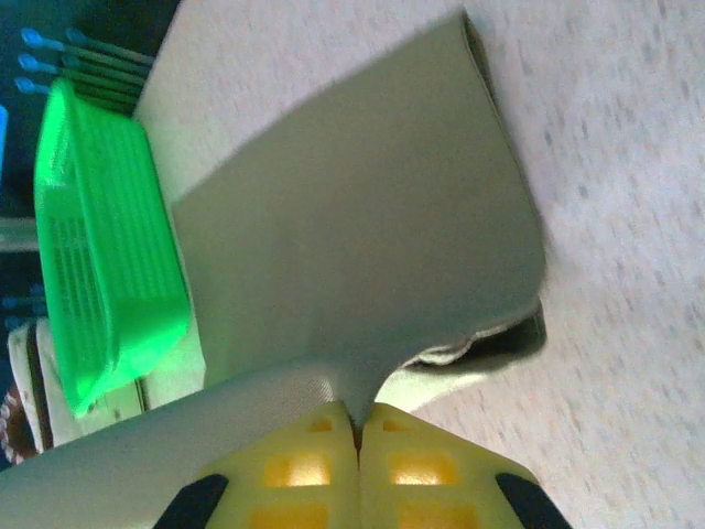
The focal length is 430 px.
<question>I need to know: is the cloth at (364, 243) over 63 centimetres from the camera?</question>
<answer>No.</answer>
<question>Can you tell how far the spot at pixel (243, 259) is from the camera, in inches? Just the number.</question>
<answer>15.6</answer>
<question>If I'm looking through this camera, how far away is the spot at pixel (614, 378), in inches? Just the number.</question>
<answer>7.3</answer>
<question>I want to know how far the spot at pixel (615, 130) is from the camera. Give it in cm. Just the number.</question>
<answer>18.2</answer>
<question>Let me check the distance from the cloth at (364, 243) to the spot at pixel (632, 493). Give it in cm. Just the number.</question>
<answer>18.8</answer>
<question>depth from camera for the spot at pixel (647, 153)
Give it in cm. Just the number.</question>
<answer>17.4</answer>
